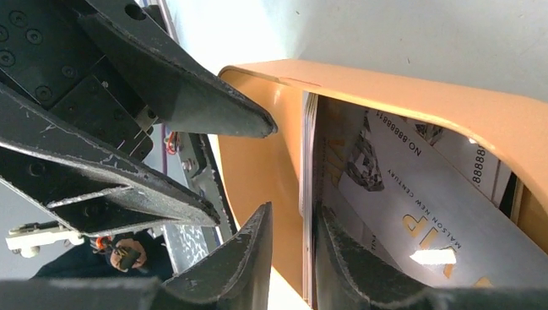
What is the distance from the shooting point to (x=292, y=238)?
208mm

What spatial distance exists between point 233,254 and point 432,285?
8.4cm

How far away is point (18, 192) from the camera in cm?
15.8

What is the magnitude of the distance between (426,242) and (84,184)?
0.461 ft

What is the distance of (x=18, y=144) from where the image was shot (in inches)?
5.21

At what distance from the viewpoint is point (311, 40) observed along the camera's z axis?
18.8 cm

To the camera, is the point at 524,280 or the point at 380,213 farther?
the point at 380,213

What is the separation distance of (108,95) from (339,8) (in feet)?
0.392

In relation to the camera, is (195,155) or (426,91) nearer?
(426,91)

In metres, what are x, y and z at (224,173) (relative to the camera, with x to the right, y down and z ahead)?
(-0.030, 0.012, 0.225)

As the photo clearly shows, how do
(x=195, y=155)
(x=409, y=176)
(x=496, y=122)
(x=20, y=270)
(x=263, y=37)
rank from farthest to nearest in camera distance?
1. (x=20, y=270)
2. (x=195, y=155)
3. (x=263, y=37)
4. (x=409, y=176)
5. (x=496, y=122)

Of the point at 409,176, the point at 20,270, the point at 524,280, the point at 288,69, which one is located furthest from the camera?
the point at 20,270

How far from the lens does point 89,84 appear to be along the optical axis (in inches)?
7.12

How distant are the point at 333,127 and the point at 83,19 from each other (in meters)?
0.118

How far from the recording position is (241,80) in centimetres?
19.7

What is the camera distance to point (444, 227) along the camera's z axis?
0.395 ft

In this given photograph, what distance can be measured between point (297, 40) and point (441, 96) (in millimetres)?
118

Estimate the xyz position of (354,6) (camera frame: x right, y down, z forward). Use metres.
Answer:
(0.034, -0.063, 0.154)

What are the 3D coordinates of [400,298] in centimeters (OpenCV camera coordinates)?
(2.2, 2.5, 6.2)

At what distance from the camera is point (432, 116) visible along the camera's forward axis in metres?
0.079

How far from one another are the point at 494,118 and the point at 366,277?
4.5cm

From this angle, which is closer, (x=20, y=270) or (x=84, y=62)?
(x=84, y=62)

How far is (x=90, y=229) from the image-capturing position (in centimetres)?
17.2
